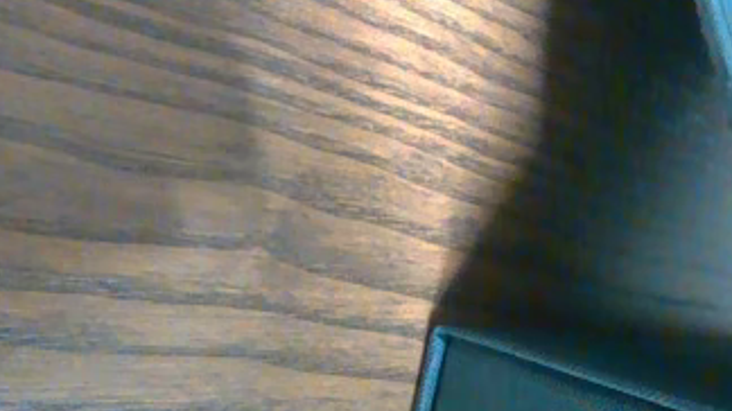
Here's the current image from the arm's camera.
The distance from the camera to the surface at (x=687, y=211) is 24 cm.
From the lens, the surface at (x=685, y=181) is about 23 cm away.
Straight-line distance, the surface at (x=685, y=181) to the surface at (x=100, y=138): 19 cm.
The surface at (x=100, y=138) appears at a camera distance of 12 cm.
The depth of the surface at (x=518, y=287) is 19 cm.
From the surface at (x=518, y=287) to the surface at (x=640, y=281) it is 6 cm.
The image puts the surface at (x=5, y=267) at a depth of 11 cm.
